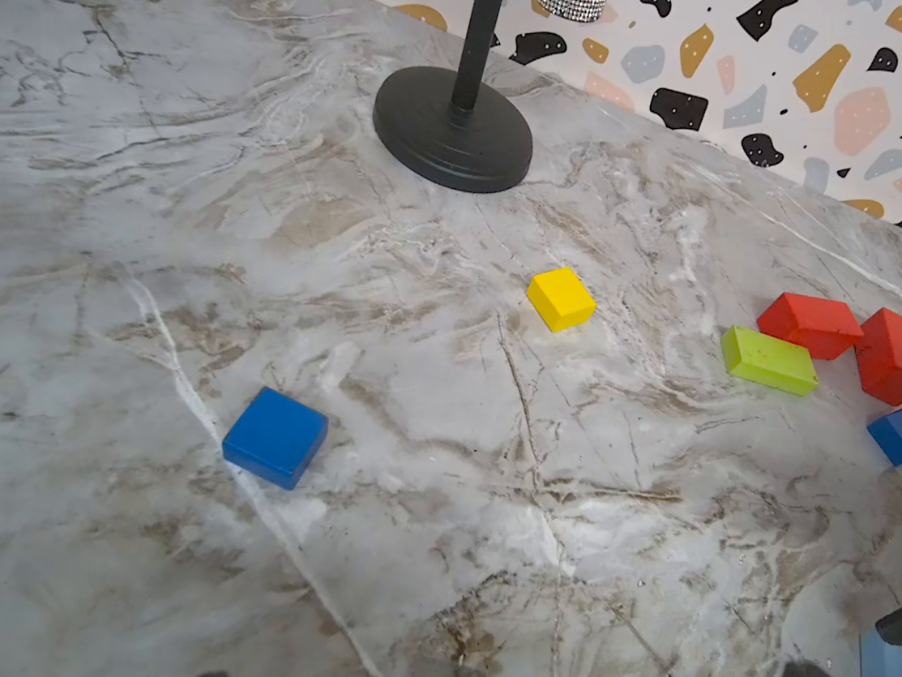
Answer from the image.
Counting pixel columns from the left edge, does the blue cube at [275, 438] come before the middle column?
yes
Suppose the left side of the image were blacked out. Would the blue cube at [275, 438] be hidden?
yes
